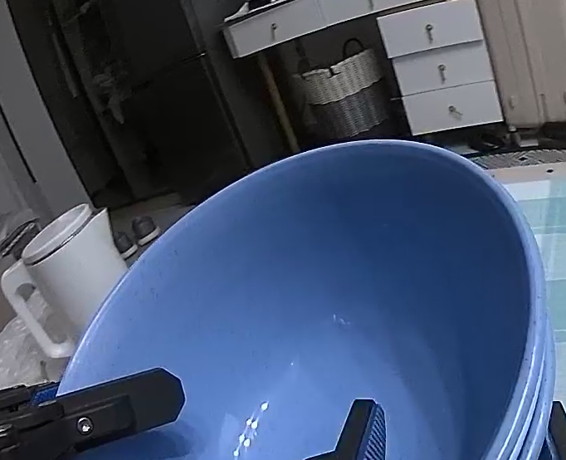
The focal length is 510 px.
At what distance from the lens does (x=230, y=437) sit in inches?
7.07

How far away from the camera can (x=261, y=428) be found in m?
0.181

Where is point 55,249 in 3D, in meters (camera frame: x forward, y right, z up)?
(0.736, -0.360, -0.019)

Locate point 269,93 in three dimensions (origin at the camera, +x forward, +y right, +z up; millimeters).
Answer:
(2417, -93, 653)

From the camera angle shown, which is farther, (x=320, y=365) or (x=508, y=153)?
(x=508, y=153)

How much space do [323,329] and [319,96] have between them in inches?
80.23

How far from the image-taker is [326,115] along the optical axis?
2181 mm

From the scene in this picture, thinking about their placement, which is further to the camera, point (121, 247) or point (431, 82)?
point (121, 247)

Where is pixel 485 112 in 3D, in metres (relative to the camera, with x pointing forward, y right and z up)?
(1.843, 0.766, 0.476)

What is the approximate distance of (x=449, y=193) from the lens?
0.510ft

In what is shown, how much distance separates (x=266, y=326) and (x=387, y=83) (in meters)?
2.092

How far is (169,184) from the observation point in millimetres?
2908

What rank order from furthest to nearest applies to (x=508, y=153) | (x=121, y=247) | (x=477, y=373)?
1. (x=121, y=247)
2. (x=508, y=153)
3. (x=477, y=373)

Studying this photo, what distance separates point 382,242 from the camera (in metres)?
0.184

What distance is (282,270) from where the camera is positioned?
20.2cm

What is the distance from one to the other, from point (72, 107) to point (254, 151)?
1.434 m

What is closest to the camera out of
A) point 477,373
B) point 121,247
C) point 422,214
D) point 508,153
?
point 477,373

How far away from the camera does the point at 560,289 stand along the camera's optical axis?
40.1 cm

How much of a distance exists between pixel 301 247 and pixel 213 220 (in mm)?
37

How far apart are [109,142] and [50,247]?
8.078 ft

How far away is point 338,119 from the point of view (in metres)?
2.160

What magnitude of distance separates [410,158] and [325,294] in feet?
0.207

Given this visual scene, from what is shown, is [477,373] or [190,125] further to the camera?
[190,125]
